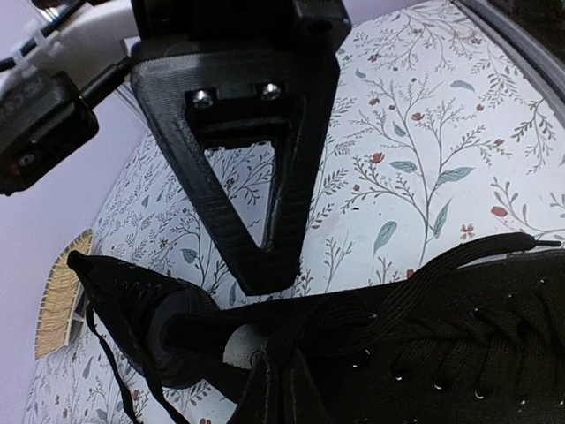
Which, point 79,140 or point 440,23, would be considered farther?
point 440,23

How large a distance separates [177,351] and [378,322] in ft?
0.31

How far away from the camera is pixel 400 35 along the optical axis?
0.33 meters

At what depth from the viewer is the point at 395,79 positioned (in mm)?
284

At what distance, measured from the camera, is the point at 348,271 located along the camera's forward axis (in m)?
0.19

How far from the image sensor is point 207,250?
11.05 inches

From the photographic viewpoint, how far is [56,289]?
0.41m

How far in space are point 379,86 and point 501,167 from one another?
16.8 centimetres

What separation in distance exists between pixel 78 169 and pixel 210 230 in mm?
598

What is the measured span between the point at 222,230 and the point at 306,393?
0.05 meters

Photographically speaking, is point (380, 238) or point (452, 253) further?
point (380, 238)

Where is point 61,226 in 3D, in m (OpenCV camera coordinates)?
(-0.422, 0.036, 0.475)

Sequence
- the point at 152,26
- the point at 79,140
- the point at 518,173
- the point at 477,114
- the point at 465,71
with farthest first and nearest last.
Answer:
the point at 465,71, the point at 477,114, the point at 518,173, the point at 79,140, the point at 152,26

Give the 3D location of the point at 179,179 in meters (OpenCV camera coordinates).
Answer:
(-0.030, -0.008, 0.085)

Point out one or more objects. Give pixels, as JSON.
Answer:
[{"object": "black lace", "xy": [291, 340]}]

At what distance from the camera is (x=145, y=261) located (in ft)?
1.10

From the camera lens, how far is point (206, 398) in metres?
0.18

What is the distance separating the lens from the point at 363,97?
29.4cm
